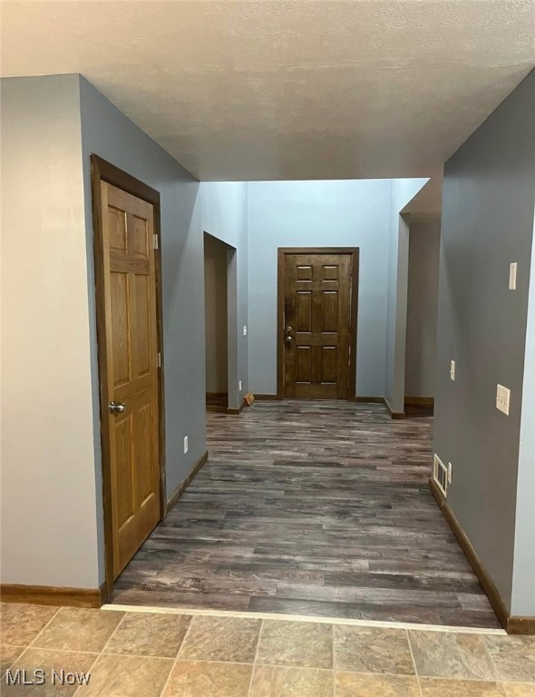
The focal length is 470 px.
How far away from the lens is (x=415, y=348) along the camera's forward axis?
634 centimetres

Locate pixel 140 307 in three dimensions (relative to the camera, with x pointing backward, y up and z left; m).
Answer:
(-2.72, 0.24, 0.73)

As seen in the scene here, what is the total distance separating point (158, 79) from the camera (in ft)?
6.59

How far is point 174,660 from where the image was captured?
6.31ft

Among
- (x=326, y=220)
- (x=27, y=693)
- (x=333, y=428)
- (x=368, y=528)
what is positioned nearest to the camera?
(x=27, y=693)

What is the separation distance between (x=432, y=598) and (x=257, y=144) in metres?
2.68

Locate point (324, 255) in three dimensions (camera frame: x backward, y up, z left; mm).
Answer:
(-6426, 1262, -770)

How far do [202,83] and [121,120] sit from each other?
1.85 feet

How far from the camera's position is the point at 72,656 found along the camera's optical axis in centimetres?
194

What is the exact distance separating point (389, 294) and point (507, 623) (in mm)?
4603

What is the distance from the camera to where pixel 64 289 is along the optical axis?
2082 millimetres

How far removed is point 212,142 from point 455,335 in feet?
6.28

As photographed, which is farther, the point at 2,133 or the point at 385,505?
the point at 385,505

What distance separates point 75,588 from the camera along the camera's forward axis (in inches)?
87.7

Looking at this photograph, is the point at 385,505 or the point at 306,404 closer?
the point at 385,505

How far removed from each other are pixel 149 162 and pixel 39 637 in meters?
2.46

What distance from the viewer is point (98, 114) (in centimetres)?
215

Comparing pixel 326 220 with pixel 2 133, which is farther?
pixel 326 220

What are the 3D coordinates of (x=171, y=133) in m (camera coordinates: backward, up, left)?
(-2.71, 1.23, 0.55)

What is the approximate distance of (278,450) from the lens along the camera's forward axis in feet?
15.0

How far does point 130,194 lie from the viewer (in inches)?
99.6

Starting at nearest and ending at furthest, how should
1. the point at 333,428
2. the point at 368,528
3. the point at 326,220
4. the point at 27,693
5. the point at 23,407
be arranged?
the point at 27,693 < the point at 23,407 < the point at 368,528 < the point at 333,428 < the point at 326,220

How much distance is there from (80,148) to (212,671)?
2.20 metres
